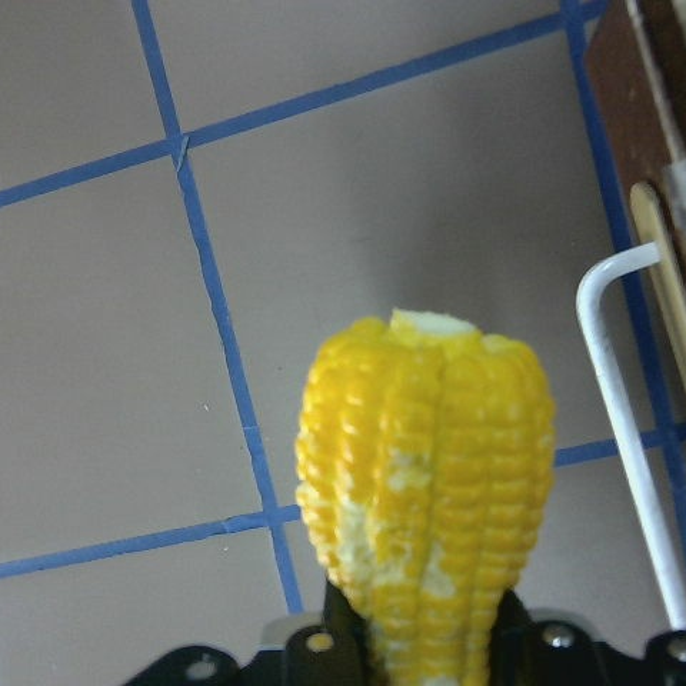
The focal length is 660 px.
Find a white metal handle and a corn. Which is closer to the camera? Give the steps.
White metal handle: pixel (642, 256), depth ≈ 22.8 cm
Corn: pixel (426, 443), depth ≈ 11.0 cm
Compare the depths: 11.0 < 22.8
Closer to the camera: corn
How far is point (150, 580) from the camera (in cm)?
44.0
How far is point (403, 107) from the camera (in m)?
0.389
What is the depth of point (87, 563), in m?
0.446
